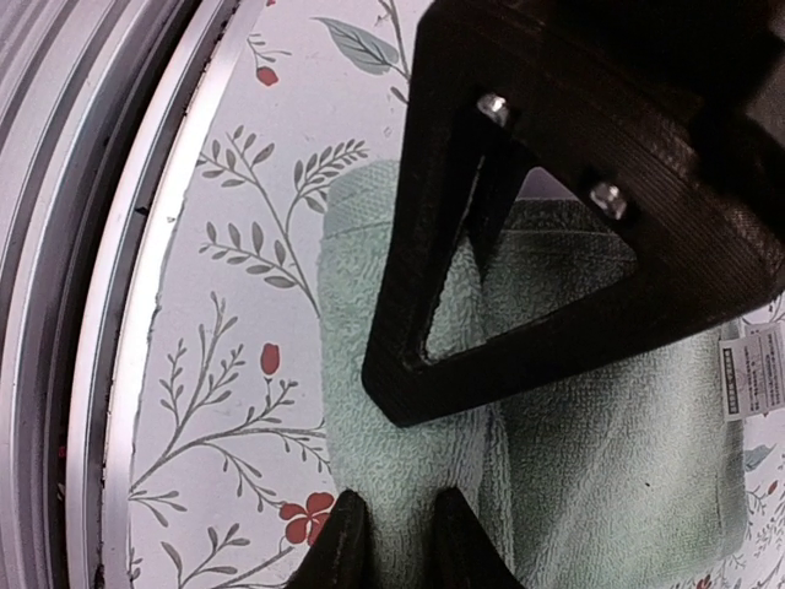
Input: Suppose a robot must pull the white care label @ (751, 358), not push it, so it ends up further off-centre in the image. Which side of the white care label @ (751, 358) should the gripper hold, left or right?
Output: right
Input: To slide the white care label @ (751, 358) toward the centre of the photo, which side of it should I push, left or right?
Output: right
